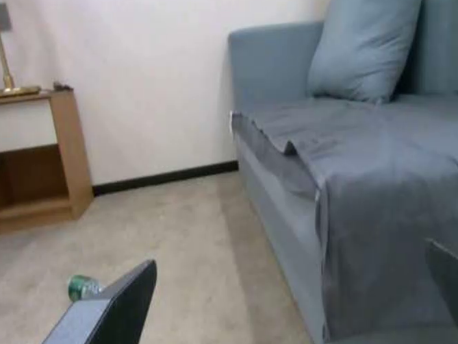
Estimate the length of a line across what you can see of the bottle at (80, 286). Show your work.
Physical span ≈ 8.3 cm
Edge pixels: (68, 290), (98, 282)
Span in pixels = √((98 - 68)² + (290 - 282)²) = 31 px
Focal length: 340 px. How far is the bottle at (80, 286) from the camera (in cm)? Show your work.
Distance = focal length · physical span / span in pixels = 340 · 8.3 / 31 = 91.0 cm
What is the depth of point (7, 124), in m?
1.409
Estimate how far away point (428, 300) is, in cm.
53.5
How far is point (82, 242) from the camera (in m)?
1.333
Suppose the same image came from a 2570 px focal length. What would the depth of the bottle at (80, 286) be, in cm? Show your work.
Distance = focal length · physical span / span in pixels = 2570 · 8.3 / 31 = 688.1 cm
